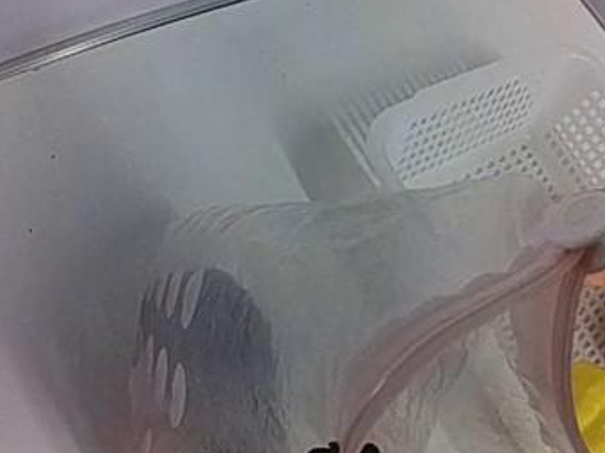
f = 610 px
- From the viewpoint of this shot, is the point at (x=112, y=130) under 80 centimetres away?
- yes
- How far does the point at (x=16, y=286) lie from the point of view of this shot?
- 42.0 centimetres
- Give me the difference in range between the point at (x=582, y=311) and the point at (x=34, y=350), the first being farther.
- 9.9 centimetres
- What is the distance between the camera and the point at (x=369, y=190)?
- 51.0 centimetres
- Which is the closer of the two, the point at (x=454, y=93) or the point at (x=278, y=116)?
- the point at (x=454, y=93)
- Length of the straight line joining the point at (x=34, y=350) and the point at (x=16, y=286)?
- 5.0 centimetres
